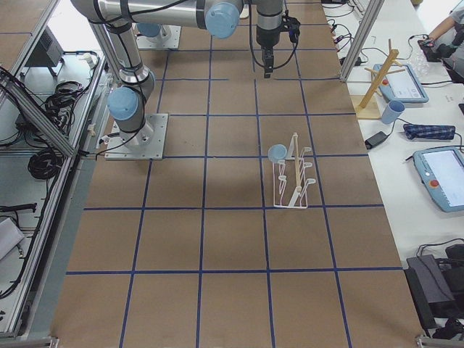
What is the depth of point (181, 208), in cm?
106.1
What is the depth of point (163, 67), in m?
1.47
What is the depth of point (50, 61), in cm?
223.6
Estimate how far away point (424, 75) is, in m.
1.53
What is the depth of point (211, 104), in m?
1.34
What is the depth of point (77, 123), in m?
2.11
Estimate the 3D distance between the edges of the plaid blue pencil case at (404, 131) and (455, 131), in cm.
24.0
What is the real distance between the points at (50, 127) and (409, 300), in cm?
207.5
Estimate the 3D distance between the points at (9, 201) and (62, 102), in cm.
86.6
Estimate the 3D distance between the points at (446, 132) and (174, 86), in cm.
136.4
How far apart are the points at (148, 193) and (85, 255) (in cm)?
31.0
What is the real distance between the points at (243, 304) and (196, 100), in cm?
94.4
